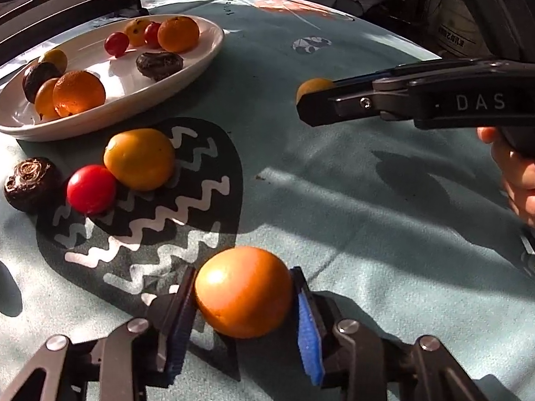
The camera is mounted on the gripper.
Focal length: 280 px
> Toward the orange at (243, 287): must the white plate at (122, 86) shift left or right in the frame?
right
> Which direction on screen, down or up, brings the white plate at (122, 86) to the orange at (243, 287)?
down
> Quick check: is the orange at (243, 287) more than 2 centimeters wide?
yes
